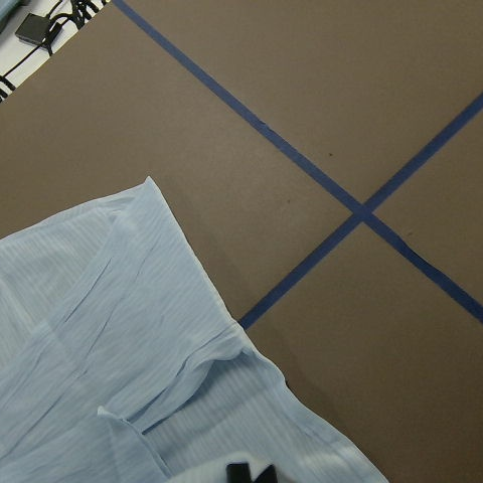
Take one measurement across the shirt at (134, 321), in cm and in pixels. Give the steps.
True size ≈ 24.5 cm
Edge pixels: (134, 188), (135, 464)
Size in the image = √((135 - 134)² + (464 - 188)²) = 276 px
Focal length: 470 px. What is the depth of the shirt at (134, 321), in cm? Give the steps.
Depth = focal length × true size / size in the image = 470 × 24.5 / 276 = 41.7 cm
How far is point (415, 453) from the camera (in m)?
0.31
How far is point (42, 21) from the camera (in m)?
0.73
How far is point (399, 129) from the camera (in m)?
0.39
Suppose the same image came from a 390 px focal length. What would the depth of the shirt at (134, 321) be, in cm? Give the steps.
Depth = focal length × true size / size in the image = 390 × 24.5 / 276 = 34.6 cm
